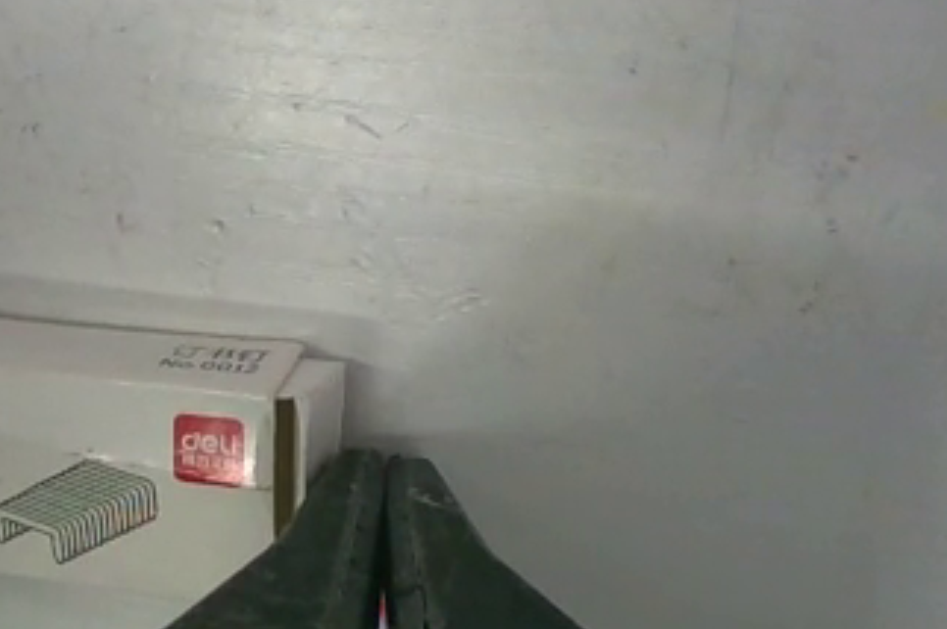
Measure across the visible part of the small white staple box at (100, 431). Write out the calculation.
True span ≈ 3.2 cm
Endpoints: (87, 583), (110, 329)
Apparent span = √((110 − 87)² + (583 − 329)²) = 255 px
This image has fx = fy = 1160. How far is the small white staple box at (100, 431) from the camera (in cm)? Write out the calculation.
Depth = focal length × true span ÷ apparent span = 1160 × 3.2 ÷ 255 = 14.6 cm
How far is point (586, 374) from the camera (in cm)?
13.8
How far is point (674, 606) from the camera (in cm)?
14.8
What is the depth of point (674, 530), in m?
0.144
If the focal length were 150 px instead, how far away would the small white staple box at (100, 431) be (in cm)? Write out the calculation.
Depth = focal length × true span ÷ apparent span = 150 × 3.2 ÷ 255 = 1.9 cm
